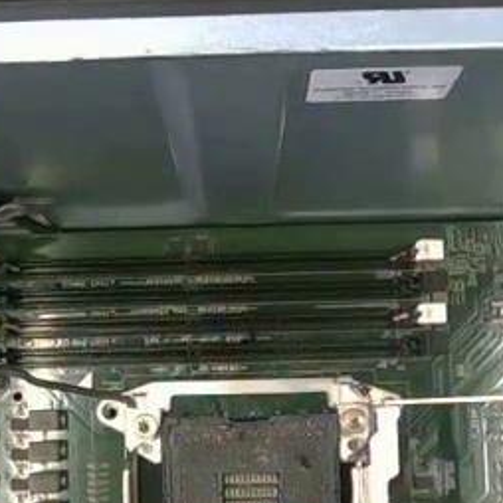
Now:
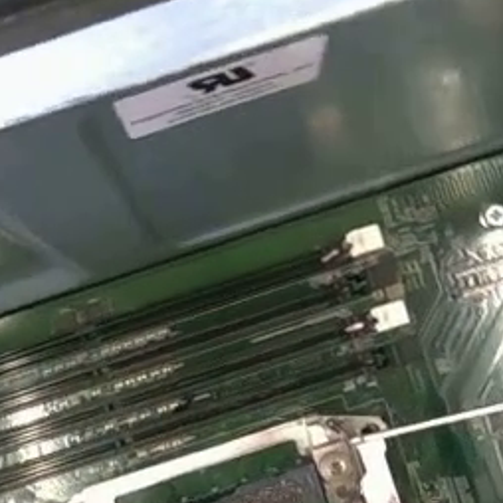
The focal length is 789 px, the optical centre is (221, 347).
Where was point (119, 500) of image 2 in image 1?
[175, 398]
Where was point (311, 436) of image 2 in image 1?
[341, 393]
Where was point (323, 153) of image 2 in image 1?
[422, 166]
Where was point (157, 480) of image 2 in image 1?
[209, 392]
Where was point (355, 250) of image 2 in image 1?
[419, 255]
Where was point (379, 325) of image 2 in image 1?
[421, 318]
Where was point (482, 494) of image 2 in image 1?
[463, 480]
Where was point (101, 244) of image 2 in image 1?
[233, 188]
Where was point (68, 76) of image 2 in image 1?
[319, 36]
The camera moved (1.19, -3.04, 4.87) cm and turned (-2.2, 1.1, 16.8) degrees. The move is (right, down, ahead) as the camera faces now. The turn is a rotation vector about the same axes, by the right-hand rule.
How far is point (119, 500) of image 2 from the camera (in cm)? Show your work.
Same point in image 1: (175, 398)
Lens distortion: small
Without the rotation = (175, 398) rotated by (2.2, -1.1, -16.8) degrees = (172, 381)
Disparity in y = 381 - 500 = -119 px
Pixels from centre = 381 - 347 = 34 px
Depth = (focal length × move down - pixels from centre × move ahead) / disparity = (789 × (-3.04) - 34 × 4.87) / (-119) = (-2398.56 - 165.58) / (-119) = -2564.14 / (-119) = 21.5 cm
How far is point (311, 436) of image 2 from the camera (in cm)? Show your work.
Same point in image 1: (341, 393)
Lens distortion: small
Without the rotation = (341, 393) rotated by (2.2, -1.1, -16.8) degrees = (329, 329)
Disparity in y = 329 - 436 = -107 px
Pixels from centre = 329 - 347 = -18 px
Depth = (focal length × move down - pixels from centre × move ahead) / disparity = (789 × (-3.04) - (-18) × 4.87) / (-107) = (-2398.56 - (-87.66)) / (-107) = -2310.9 / (-107) = 21.6 cm
